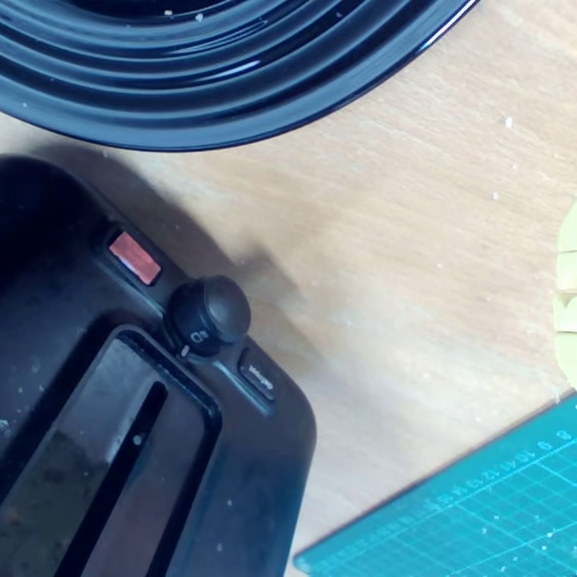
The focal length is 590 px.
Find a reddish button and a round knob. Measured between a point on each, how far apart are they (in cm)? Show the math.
Reddish button: pixel (138, 261), depth ≈ 28.6 cm
Round knob: pixel (209, 309), depth ≈ 28.0 cm
Difference across the image ≈ 4.2 cm
Depth difference = 28.6 - 28.0 = 0.6 cm
Straight-line distance = √(difference across the image² + depth difference²) = √(4.2² + 0.6²) = 4.2 cm
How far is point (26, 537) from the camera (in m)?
0.21
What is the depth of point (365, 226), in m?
0.30
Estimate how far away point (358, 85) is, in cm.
23.1
